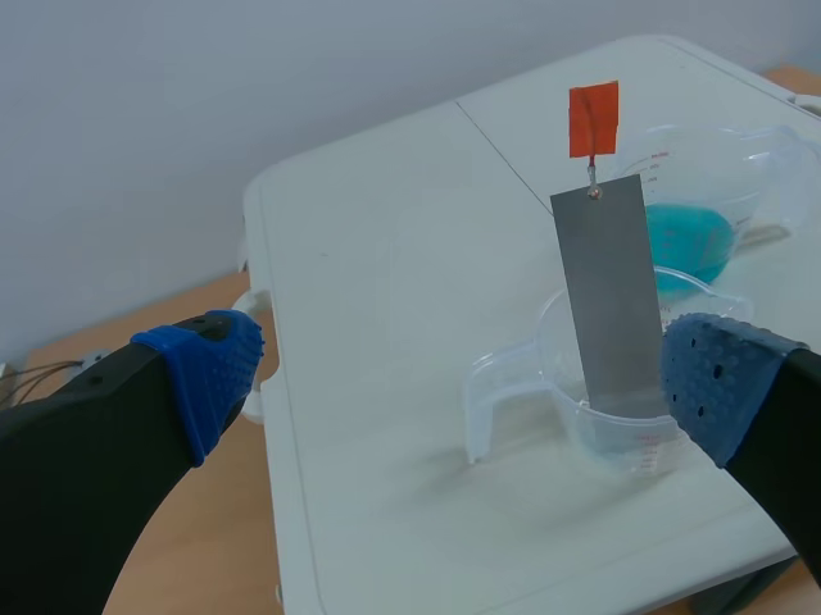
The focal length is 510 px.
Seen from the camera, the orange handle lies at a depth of 22.4 cm.
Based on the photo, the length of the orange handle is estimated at 3.1 cm.
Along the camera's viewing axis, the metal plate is 26.1 cm out.
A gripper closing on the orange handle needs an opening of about 2.1 cm.
